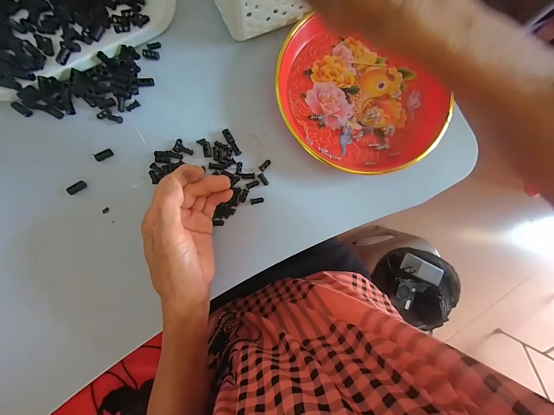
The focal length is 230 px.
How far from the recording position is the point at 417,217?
59.12 inches

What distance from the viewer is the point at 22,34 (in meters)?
0.27

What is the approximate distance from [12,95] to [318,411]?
1.442ft

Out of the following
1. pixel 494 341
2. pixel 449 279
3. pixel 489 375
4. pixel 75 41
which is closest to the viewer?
pixel 489 375

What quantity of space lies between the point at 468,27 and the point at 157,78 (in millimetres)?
308

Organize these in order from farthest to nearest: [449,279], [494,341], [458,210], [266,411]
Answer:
[458,210] → [494,341] → [449,279] → [266,411]

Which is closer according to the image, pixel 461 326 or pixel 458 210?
pixel 461 326

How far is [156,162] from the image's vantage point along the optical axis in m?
0.28

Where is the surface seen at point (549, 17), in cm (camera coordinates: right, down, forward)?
(126.3, -88.2, 108.6)

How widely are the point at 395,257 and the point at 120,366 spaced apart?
2.366ft

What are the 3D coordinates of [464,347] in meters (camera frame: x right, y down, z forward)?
(0.832, 0.622, 1.041)

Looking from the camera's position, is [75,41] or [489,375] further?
[75,41]

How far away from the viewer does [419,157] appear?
0.29 metres

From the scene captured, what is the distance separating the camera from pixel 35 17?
274mm

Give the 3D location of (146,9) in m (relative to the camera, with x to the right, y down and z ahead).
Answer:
(-0.159, -0.241, 0.284)

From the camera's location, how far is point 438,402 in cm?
16.3

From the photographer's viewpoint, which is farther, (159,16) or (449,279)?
(449,279)

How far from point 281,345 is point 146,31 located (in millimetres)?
407

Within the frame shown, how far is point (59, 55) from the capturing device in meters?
0.27

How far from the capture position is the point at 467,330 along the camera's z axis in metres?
1.08

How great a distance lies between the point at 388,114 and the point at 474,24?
0.17 meters

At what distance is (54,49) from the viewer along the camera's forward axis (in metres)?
0.27

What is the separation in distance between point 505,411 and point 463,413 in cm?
2.3
